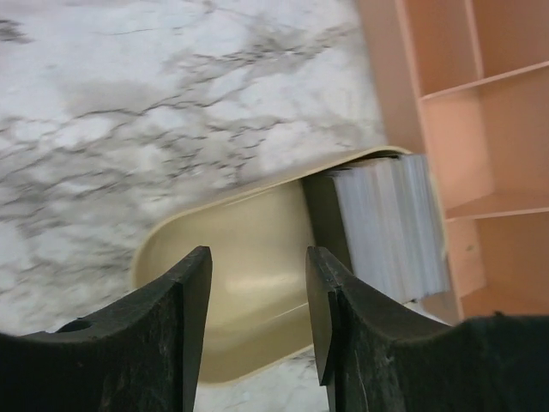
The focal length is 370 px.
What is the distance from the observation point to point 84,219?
0.22 meters

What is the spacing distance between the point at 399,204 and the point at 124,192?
0.527ft

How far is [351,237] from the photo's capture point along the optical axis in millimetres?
203

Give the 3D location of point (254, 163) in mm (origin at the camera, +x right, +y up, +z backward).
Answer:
(-13, 28, -243)

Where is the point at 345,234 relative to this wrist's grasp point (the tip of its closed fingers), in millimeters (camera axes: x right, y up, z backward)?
(45, 3, -57)

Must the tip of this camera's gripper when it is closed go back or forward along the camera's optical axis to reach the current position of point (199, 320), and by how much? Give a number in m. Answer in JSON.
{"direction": "back", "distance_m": 0.026}

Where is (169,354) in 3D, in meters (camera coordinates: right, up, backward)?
(-0.025, -0.036, -0.090)

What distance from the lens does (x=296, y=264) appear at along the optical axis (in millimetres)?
254

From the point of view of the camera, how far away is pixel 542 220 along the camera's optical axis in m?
0.24

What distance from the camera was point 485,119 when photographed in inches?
10.05

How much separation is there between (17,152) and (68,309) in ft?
0.31

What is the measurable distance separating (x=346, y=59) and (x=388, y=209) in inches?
4.47

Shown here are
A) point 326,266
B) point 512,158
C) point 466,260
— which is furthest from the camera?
point 466,260

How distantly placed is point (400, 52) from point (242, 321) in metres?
0.20

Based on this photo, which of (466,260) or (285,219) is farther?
(466,260)

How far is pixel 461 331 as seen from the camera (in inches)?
1.49

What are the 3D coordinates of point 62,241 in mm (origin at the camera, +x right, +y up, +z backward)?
(-124, -21, -217)

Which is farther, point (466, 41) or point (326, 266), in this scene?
point (466, 41)

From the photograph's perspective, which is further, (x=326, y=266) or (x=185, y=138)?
(x=185, y=138)

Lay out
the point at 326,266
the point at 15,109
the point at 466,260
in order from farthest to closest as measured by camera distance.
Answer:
the point at 466,260, the point at 15,109, the point at 326,266

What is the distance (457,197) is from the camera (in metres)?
0.26

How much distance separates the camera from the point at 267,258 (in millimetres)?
249

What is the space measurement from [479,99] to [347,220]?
14.1cm

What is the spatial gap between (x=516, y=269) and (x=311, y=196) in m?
0.17

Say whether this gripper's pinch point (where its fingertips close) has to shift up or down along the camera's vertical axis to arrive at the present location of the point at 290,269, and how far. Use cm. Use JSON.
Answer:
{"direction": "down", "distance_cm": 2.4}

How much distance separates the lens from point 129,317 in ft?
0.26

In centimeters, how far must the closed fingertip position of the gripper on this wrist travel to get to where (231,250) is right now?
9.6
